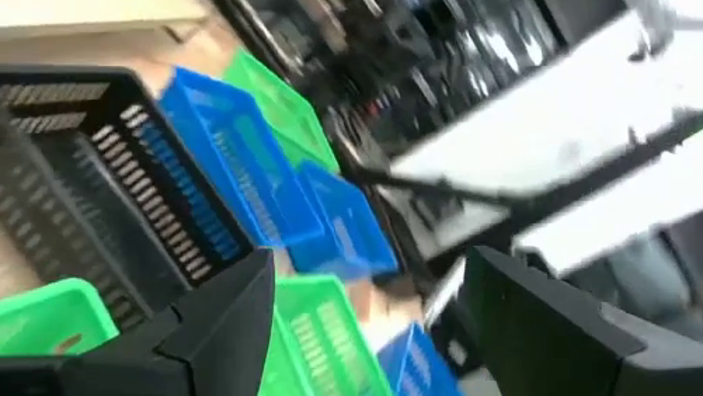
pixel (556, 334) z distance from camera: 7.3 cm
pixel (84, 157) depth (from camera): 28.0 cm
pixel (198, 242) → pixel (153, 320) length: 24.0 cm
dist pixel (84, 157) to pixel (653, 254): 526.1 cm
farther from lens, pixel (153, 320) or pixel (176, 3): Pixel (176, 3)
